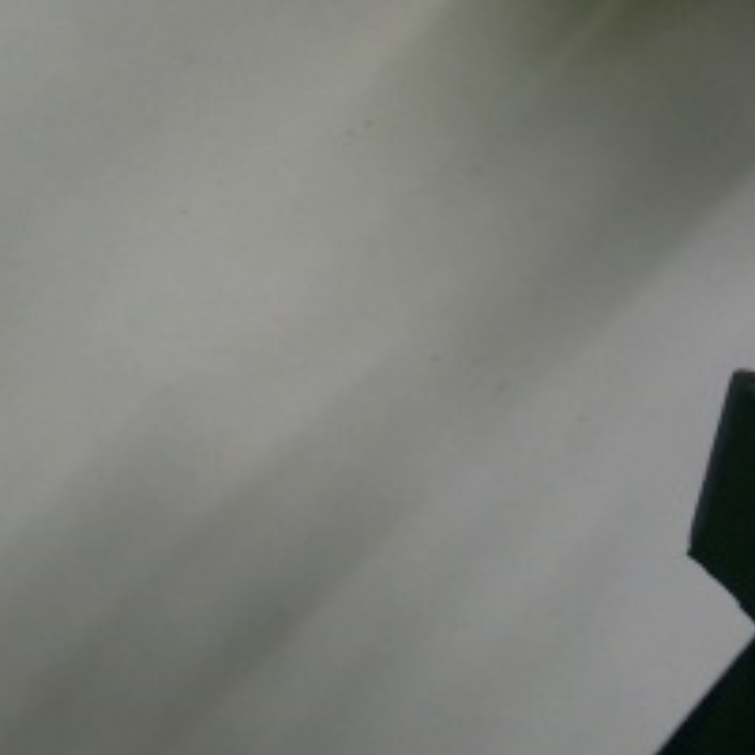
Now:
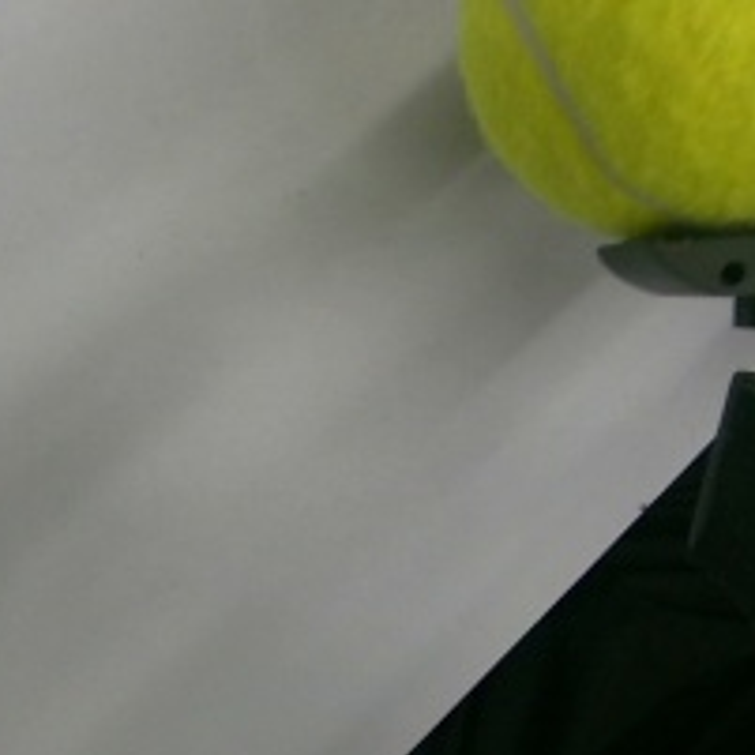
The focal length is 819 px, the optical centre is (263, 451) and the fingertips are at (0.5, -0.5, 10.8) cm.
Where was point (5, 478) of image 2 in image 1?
[51, 487]
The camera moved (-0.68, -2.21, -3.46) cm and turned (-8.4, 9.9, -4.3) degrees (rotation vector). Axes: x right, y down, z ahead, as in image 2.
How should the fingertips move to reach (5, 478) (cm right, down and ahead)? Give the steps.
Match in image 1: (51, 487)
Lens distortion: small
Without the rotation = (51, 487) rotated by (8.4, -9.9, 4.3) degrees = (-108, 342)
Disparity in y = 342 - 478 = -136 px
Pixels from centre = 342 - 451 = -109 px
Depth = (focal length · move down - pixels from centre · move ahead) / disparity = (819 · (-2.21) - (-109) · (-3.46)) / (-136) = (-1809.99 - 377.14) / (-136) = -2187.13 / (-136) = 16.1 cm
Right of the camera = (x - centre x) · depth / focal length = (5 - 263) · 16.1 / 819 = -5.1 cm
Down from the camera = (y - centre y) · depth / focal length = (478 - 451) · 16.1 / 819 = 0.5 cm
From the fingertips = (right, down, depth) - fingertips = (-5.1, 0.5, 16.1) - (0.5, -0.5, 10.8) = (-5.6, 1.0, 5.3) cm
If I closed now, would that point be between the fingertips? no
